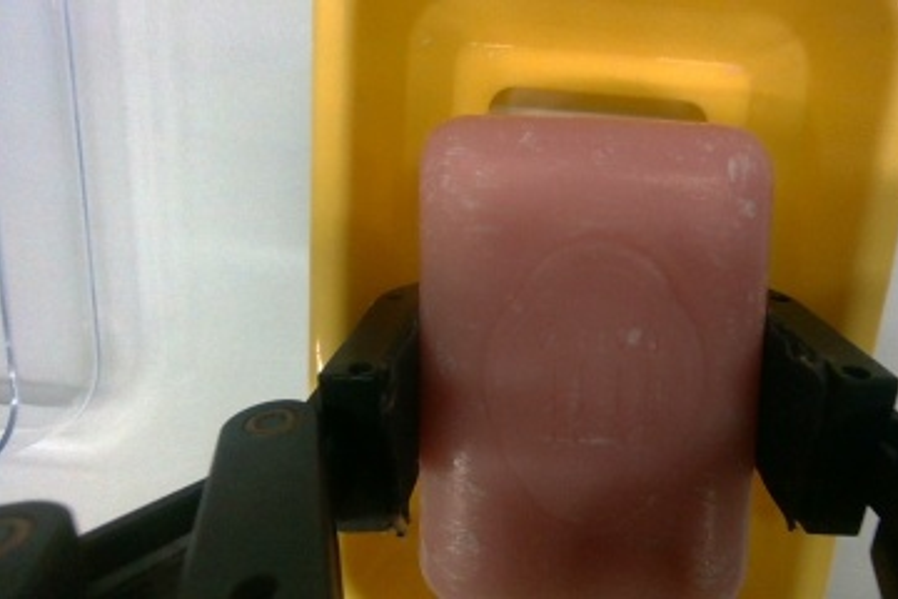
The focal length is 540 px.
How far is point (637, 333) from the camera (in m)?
0.073
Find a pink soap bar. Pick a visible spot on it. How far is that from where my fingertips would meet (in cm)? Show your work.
Where the fingertips would meet: pixel (568, 330), depth ~ 11.2 cm
Pink soap bar: pixel (594, 218), depth ~ 7.1 cm
Ahead = object depth - fingertip depth = 7.1 - 11.2 = -4.1 cm
Right of the fingertips ~ 0.0 cm
Down from the fingertips ~ -1.7 cm
Straight-line distance = sqrt(ahead**2 + right**2 + down**2) = sqrt((-4.1)**2 + 0.0**2 + (-1.7)**2) = 4.4 cm
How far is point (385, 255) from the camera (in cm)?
8.7
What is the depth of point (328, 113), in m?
0.086
